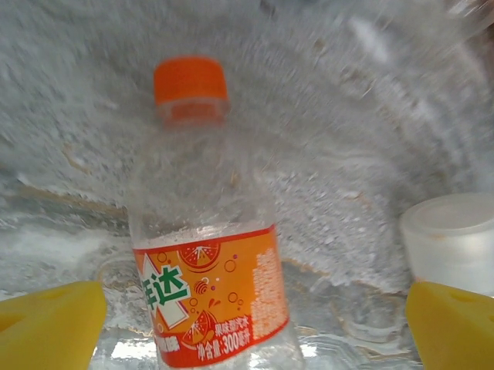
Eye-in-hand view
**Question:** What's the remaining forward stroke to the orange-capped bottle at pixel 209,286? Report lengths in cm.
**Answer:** 0.9 centimetres

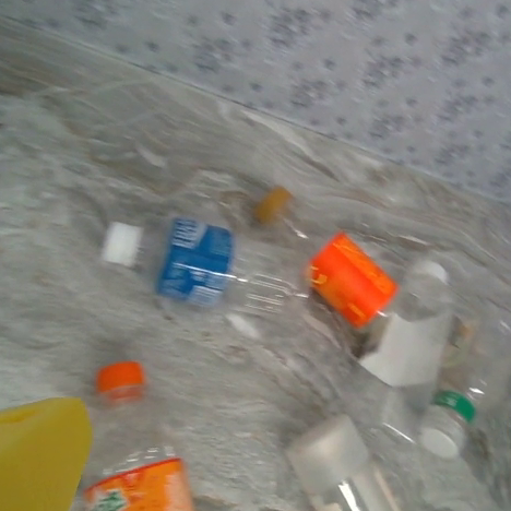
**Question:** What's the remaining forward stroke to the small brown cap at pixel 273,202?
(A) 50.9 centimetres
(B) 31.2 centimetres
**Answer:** (B) 31.2 centimetres

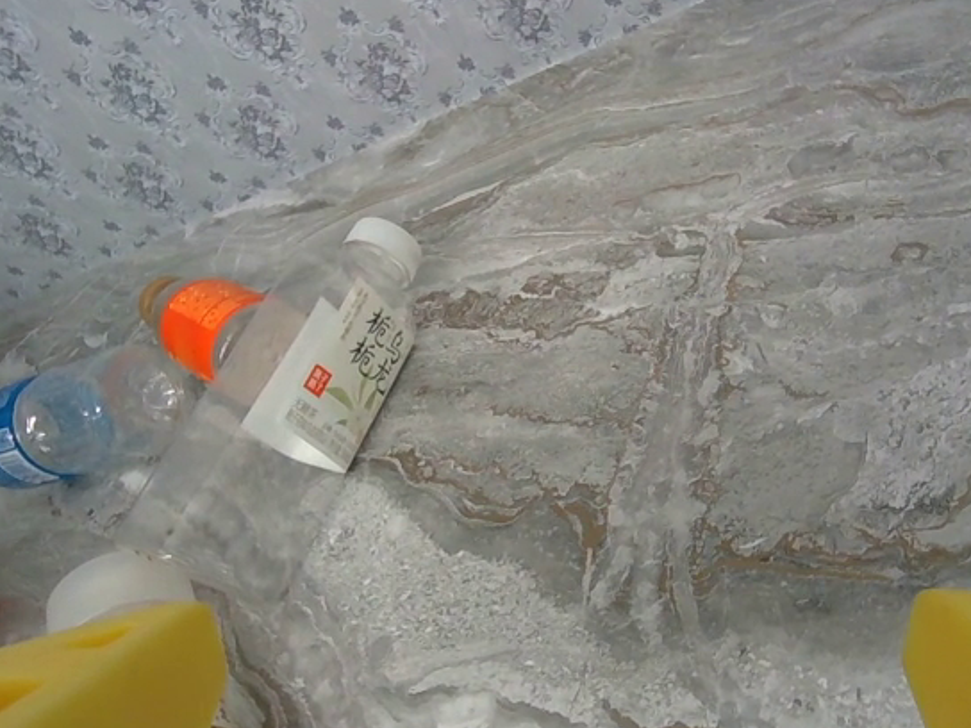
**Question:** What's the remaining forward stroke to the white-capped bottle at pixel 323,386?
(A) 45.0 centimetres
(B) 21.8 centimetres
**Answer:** (B) 21.8 centimetres

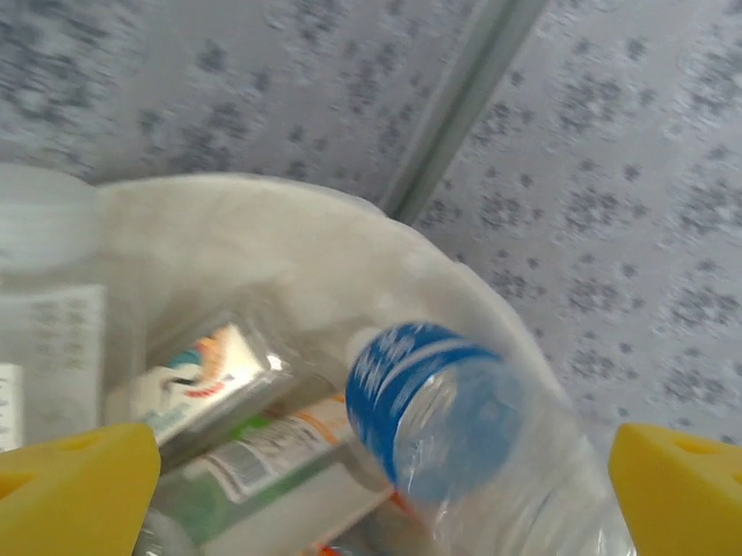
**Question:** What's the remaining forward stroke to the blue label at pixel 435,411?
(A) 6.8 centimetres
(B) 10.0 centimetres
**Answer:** (A) 6.8 centimetres

